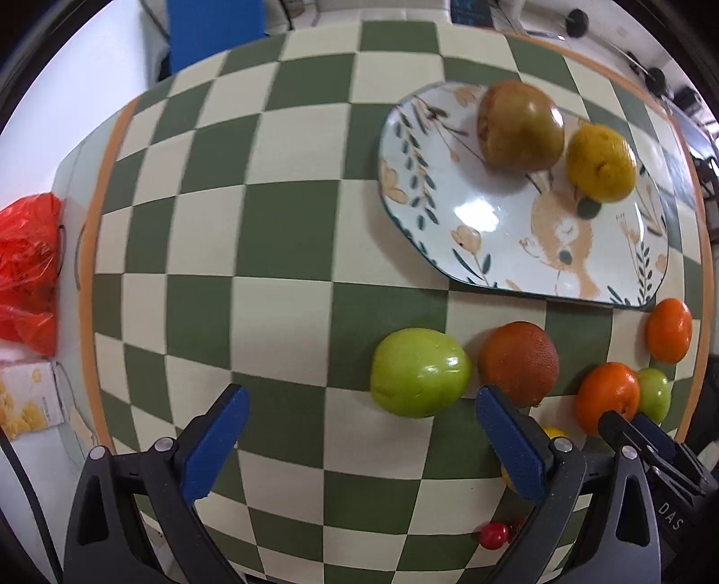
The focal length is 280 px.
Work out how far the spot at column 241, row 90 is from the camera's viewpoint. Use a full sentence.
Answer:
The photo places the spot at column 241, row 90 at a depth of 194 millimeters.
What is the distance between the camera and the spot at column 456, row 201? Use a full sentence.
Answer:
The spot at column 456, row 201 has a depth from the camera of 170 millimeters.
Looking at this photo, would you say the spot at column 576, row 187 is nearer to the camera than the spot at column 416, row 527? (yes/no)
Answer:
Yes
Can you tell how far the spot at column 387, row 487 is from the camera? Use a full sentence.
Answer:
Along the camera's viewing axis, the spot at column 387, row 487 is 190 millimeters out.
